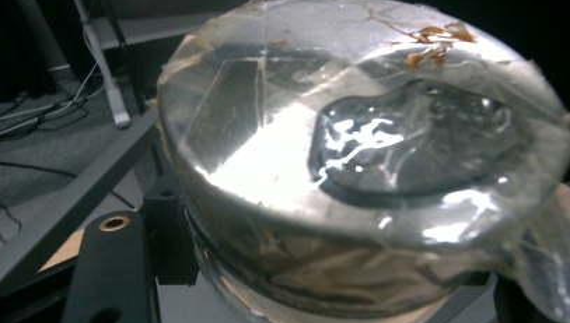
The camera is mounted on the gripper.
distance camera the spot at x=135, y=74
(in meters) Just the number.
1.71
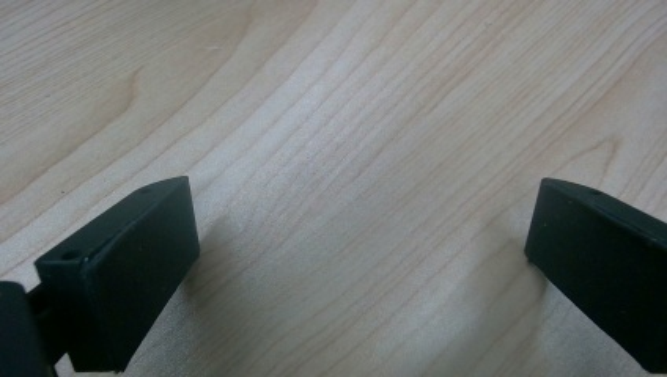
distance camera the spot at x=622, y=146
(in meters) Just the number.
0.14
